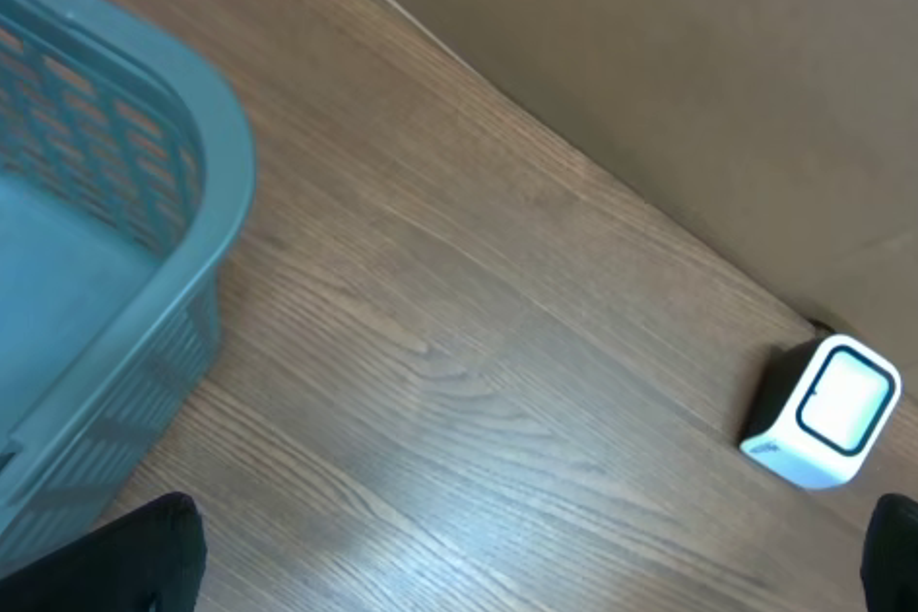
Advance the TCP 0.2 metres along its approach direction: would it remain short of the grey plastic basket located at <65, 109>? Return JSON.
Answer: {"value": true}
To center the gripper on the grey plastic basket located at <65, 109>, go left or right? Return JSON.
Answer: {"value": "left"}
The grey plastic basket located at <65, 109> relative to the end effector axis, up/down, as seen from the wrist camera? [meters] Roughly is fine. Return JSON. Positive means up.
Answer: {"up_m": 0.02}
